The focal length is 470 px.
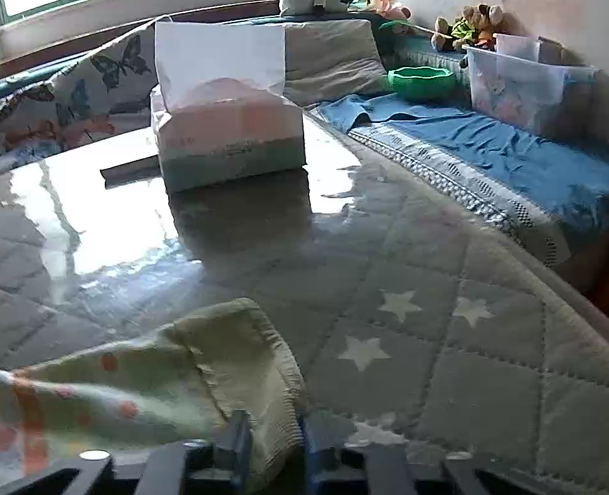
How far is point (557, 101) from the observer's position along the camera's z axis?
1272 millimetres

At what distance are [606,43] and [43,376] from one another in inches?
67.42

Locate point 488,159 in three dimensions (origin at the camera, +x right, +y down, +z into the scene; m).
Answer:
(0.500, -0.250, 1.191)

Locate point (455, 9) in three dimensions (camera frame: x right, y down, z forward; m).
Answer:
(0.691, -1.107, 1.856)

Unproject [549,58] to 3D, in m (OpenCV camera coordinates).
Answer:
(0.809, -0.647, 1.299)

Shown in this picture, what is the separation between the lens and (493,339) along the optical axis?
20.5 centimetres

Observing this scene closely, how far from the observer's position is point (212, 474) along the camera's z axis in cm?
8.3

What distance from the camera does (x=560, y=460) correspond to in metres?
0.14

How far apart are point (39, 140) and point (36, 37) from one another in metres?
1.00

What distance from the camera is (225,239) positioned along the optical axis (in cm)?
30.2

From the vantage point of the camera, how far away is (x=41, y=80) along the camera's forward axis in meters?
1.65

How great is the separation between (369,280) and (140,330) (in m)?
0.12

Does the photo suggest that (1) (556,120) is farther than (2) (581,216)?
Yes

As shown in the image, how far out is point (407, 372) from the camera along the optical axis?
0.19 metres

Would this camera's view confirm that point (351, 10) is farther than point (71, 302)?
Yes

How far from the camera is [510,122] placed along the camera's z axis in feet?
4.70

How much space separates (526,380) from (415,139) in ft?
4.07

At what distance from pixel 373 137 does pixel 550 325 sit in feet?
4.14

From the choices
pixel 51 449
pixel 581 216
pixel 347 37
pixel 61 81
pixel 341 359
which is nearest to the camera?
pixel 51 449

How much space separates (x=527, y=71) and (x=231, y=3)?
180.1 cm

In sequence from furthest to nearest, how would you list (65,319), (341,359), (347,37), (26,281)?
(347,37)
(26,281)
(65,319)
(341,359)

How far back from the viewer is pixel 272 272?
0.27 m

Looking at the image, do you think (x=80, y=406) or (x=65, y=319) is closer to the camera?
(x=80, y=406)
